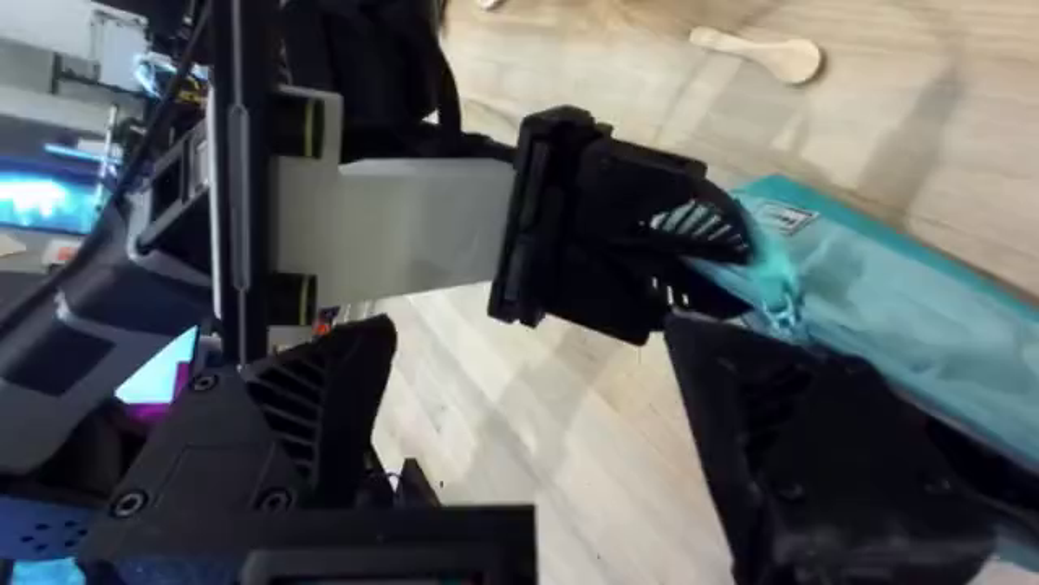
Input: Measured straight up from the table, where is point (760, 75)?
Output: About 0.0 cm
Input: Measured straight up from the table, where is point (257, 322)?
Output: About 28.0 cm
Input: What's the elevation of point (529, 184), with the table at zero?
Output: About 17.4 cm
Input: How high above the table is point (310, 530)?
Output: About 29.5 cm
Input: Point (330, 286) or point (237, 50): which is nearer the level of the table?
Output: Point (330, 286)
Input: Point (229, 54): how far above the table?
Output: About 30.1 cm
